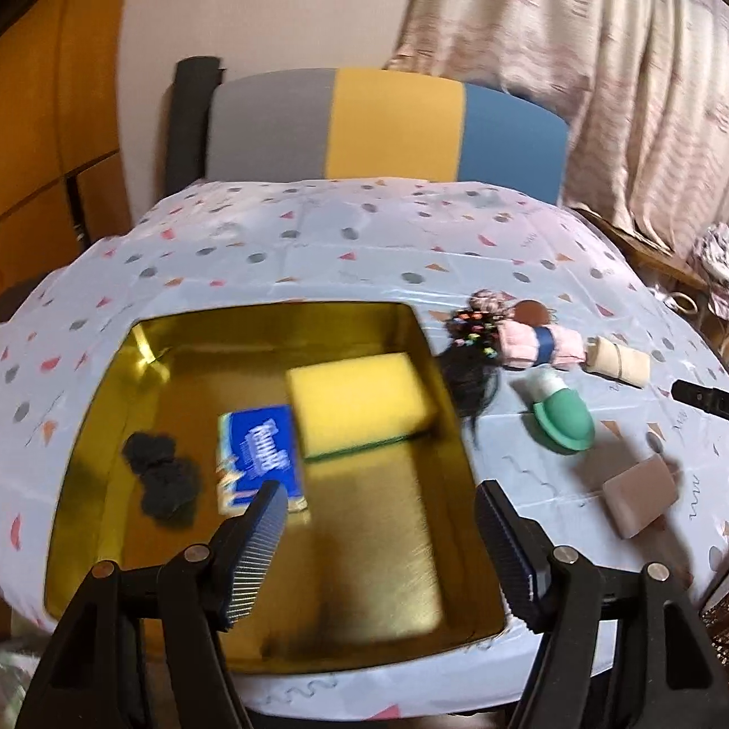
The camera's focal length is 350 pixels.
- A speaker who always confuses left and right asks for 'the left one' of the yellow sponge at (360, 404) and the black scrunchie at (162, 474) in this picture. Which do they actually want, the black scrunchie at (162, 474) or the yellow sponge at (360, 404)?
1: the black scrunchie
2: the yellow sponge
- 2
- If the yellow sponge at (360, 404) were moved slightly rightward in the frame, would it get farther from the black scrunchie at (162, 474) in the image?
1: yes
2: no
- 1
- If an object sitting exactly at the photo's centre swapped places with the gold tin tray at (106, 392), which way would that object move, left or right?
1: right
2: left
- 2
